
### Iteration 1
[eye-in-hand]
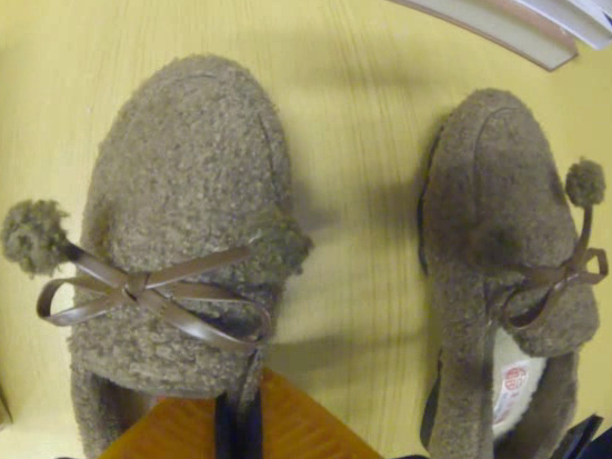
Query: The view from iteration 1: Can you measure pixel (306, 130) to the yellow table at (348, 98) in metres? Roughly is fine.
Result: approx 0.03 meters

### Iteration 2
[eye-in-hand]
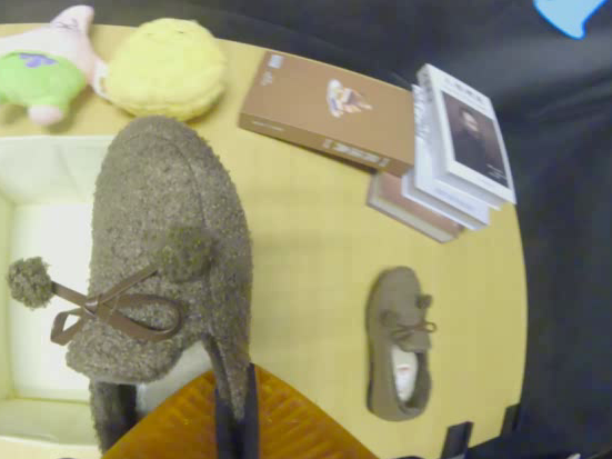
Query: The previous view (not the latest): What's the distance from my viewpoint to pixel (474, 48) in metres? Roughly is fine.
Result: It's 0.21 meters away.

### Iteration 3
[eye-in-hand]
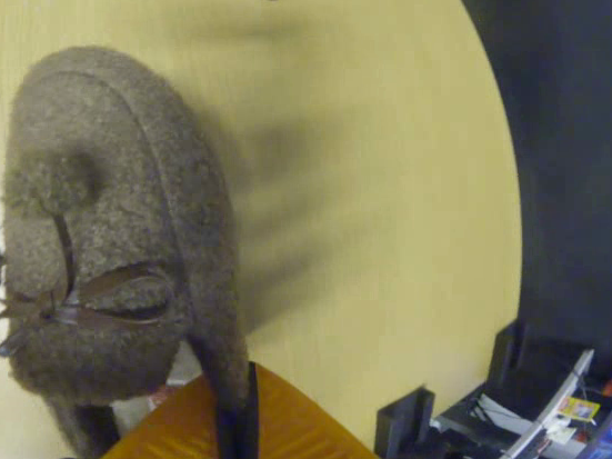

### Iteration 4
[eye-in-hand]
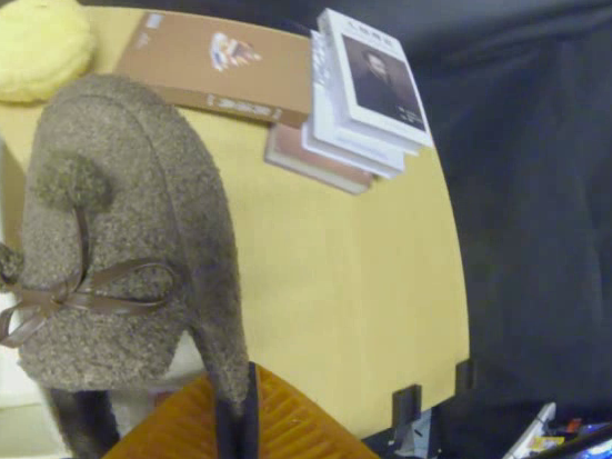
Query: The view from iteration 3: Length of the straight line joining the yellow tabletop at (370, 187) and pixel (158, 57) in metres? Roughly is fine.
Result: My estimate is 0.15 meters.
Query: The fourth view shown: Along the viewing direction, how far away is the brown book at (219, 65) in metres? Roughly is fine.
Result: Maybe 0.42 meters.
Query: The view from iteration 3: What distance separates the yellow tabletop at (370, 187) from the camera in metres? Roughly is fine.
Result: Roughly 0.23 meters.
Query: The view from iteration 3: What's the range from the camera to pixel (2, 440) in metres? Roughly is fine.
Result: It's about 0.12 meters away.
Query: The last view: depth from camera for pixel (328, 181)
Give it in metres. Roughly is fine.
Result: Roughly 0.51 meters from the viewpoint.
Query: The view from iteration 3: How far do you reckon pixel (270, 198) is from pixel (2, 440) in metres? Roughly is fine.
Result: About 0.24 meters, straight-line.
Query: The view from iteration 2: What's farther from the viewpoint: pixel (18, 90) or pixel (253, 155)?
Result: My answer is pixel (253, 155).
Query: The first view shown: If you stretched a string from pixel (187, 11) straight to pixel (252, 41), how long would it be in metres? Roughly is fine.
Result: 0.05 meters or so.
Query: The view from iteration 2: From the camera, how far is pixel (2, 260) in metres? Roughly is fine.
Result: Its depth is about 0.30 meters.
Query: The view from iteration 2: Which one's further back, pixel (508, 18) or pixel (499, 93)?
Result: Looks like pixel (499, 93).
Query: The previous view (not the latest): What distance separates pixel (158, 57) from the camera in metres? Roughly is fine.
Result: Roughly 0.16 meters.
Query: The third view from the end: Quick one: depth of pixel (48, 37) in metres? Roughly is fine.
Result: About 0.33 meters.
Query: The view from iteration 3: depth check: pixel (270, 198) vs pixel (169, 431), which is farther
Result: Pixel (270, 198) lies farther out.
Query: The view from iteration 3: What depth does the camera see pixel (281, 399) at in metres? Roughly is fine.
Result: That's 0.11 meters.
